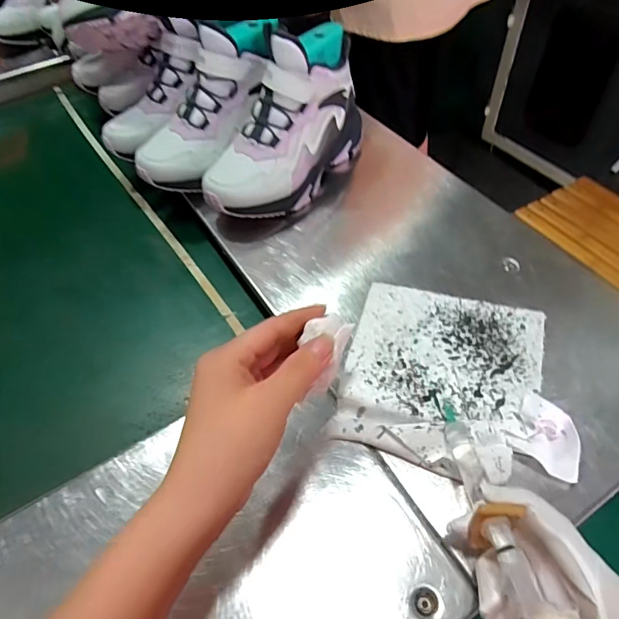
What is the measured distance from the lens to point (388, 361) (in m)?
0.390

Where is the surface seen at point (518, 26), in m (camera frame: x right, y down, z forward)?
(0.659, -0.891, 1.428)

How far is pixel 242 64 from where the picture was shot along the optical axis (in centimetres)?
53.0

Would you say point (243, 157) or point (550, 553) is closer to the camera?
point (550, 553)

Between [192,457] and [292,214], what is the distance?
356 millimetres

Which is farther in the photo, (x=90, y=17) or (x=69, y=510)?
(x=90, y=17)

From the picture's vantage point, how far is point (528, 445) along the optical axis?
34.0cm

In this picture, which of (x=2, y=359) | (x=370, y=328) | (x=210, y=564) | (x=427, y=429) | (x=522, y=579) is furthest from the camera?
(x=2, y=359)

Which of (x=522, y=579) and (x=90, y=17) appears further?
(x=90, y=17)

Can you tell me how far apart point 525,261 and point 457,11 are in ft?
2.196

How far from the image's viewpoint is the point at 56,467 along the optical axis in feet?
1.337

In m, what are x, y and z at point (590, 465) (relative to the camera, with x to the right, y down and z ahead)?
(0.216, 0.119, 0.348)

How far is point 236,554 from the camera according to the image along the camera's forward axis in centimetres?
32.6

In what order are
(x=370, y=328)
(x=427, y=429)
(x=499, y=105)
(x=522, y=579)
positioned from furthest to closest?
(x=499, y=105) > (x=370, y=328) > (x=427, y=429) > (x=522, y=579)

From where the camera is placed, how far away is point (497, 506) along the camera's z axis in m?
0.273

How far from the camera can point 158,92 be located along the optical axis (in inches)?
22.68

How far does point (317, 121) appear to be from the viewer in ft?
1.719

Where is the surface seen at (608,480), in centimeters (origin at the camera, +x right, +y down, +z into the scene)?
(22.3, 12.7, 33.7)

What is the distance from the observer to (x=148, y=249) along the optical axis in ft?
1.850

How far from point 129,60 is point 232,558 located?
65.9 cm

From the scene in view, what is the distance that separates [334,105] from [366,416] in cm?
36.9

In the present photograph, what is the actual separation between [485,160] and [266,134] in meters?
1.521

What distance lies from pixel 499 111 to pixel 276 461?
167.3cm
